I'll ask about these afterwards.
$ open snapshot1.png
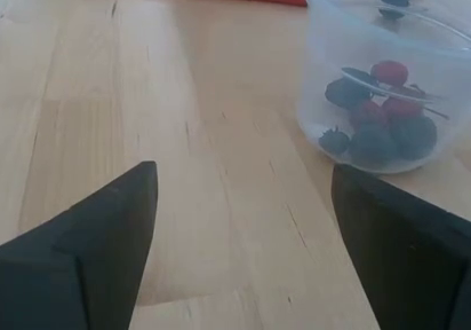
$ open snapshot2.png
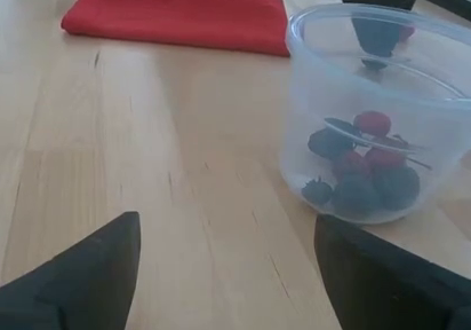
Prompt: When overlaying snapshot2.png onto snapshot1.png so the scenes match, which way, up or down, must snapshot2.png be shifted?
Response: up

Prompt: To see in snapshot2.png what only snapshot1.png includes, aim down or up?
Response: down

